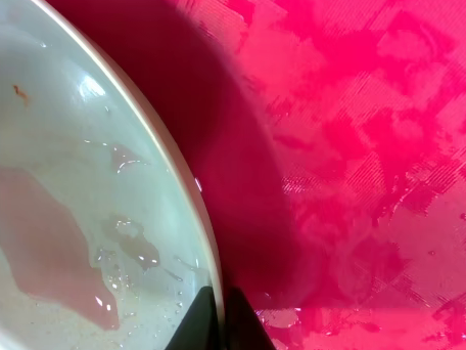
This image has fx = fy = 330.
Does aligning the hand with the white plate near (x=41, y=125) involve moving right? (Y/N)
N
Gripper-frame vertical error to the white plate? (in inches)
1.8 inches up
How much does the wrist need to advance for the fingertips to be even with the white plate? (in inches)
0.7 inches
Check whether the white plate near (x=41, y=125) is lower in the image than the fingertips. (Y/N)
N
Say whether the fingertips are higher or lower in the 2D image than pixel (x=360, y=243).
lower
